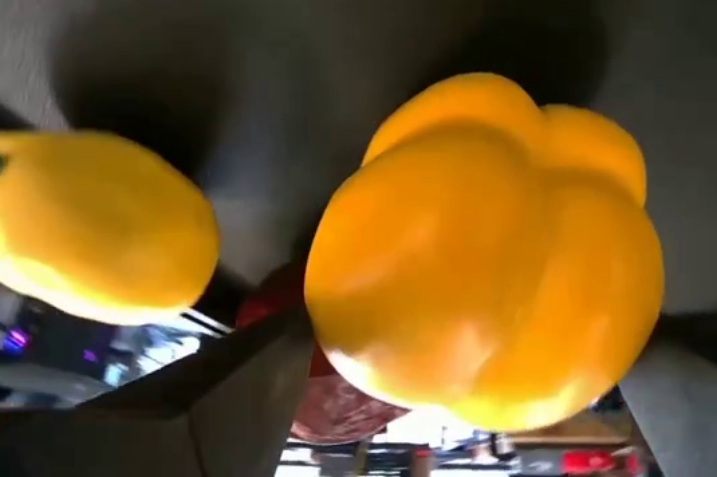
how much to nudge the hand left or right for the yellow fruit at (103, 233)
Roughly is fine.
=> Looks like 8 centimeters to the left.
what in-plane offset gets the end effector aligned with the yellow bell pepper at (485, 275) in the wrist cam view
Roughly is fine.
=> Shift 0 centimeters to the right and 3 centimeters up.
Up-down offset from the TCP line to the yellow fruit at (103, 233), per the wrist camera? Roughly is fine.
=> About 2 centimeters up.
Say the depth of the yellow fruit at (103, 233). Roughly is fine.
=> About 10 centimeters from the camera.
